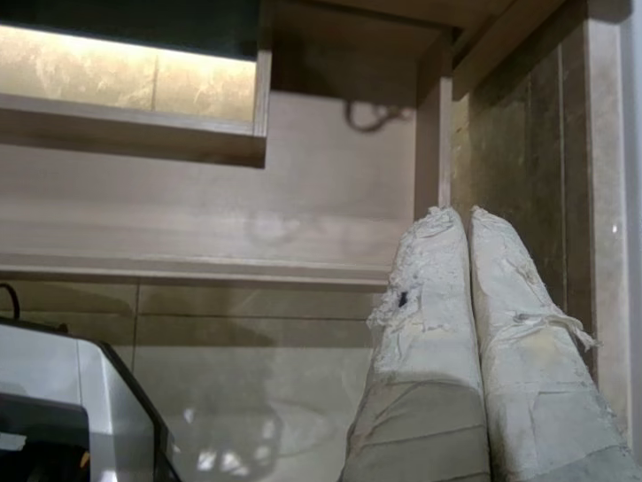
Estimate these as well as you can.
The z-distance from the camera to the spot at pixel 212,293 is 1.125 m.
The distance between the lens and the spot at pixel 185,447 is 1.096 m.
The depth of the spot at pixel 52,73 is 0.911 m.
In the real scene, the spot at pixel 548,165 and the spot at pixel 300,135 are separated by 0.399 m, point to point.
